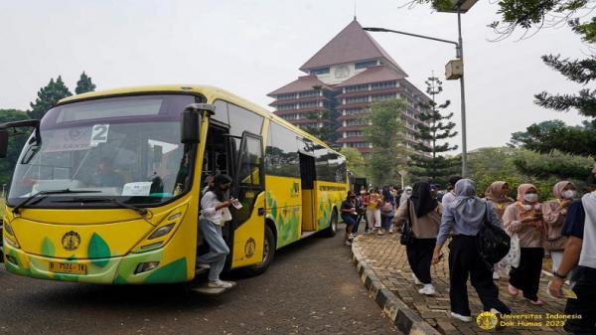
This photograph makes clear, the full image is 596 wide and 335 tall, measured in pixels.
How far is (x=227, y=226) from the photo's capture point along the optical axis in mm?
5598

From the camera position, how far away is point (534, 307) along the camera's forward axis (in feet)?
15.4

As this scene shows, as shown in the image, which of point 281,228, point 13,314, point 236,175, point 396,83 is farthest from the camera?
point 396,83

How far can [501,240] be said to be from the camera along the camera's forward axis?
12.8 feet

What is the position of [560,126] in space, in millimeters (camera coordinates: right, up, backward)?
(6538, 1013, -9875)

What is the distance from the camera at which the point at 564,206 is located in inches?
184

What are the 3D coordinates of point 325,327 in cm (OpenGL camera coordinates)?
(30, -175, -434)

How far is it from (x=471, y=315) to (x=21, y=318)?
4.92 metres

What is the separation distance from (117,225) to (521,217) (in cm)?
485

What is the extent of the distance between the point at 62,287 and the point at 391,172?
47048 mm

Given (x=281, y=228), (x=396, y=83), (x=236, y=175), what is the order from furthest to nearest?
(x=396, y=83) > (x=281, y=228) > (x=236, y=175)

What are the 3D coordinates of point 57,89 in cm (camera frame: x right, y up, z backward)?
(-3873, 1246, -6381)

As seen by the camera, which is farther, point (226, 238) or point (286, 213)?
point (286, 213)

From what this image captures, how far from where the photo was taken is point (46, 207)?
463 centimetres

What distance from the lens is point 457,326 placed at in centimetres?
398

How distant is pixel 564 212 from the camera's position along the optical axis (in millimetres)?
4668

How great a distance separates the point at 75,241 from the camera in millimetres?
4418

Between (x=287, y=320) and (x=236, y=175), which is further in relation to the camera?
(x=236, y=175)

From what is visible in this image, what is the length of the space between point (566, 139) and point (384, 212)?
5.56 meters

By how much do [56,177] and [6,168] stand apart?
2162 inches

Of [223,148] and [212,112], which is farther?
[223,148]

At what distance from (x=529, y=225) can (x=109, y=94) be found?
222 inches

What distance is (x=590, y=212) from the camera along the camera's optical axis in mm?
2795
